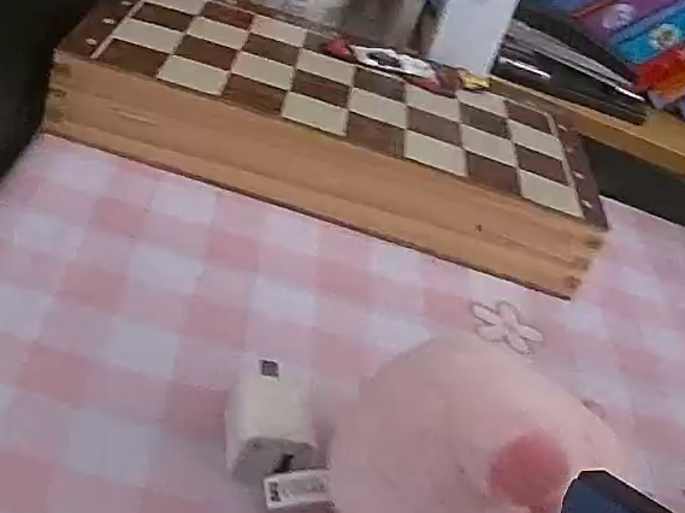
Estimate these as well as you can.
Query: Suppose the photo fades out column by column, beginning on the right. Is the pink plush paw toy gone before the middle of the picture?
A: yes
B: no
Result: A: yes
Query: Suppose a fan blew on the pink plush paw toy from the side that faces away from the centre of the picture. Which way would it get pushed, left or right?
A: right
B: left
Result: B: left
